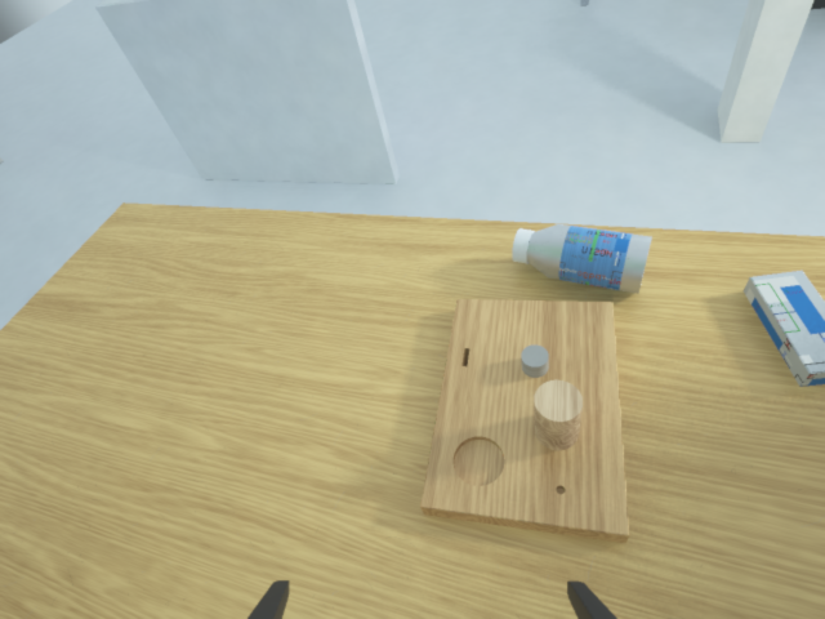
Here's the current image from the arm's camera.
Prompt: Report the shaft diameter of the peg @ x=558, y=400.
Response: ~2.9cm.

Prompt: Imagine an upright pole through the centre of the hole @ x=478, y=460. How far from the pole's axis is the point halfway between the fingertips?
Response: ~11.0cm.

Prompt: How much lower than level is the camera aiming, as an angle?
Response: ~49°.

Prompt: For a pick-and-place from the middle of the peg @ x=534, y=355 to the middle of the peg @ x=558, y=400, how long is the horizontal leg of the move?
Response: ~5.4cm.

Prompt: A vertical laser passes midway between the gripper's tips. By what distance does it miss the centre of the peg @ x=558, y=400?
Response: ~14.1cm.

